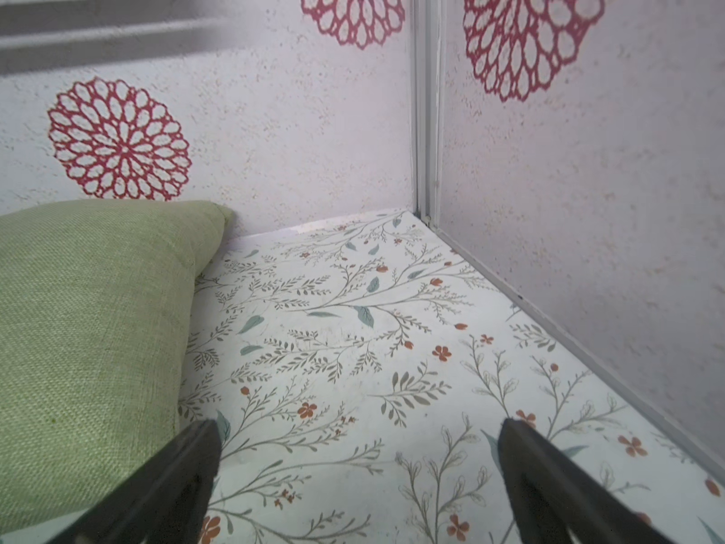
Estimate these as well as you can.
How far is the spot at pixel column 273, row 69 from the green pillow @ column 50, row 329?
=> ~0.413 metres
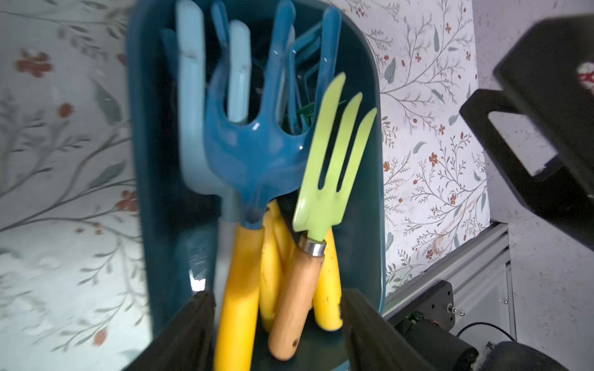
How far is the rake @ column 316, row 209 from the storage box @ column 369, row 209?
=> ~0.062 metres
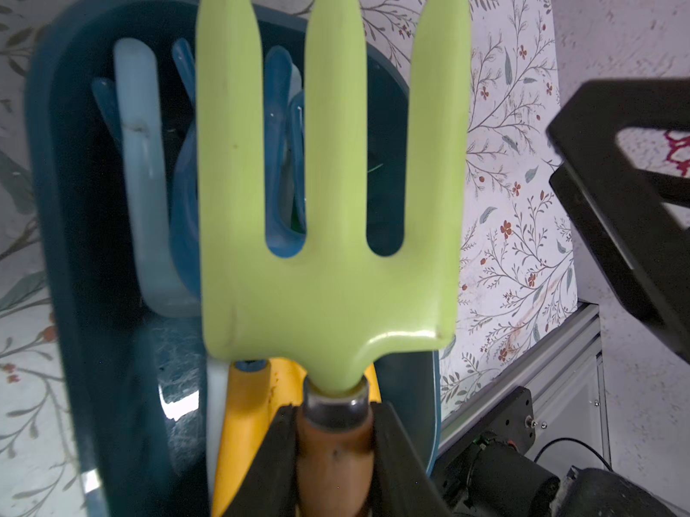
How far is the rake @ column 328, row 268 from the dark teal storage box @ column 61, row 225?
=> ~0.082 metres
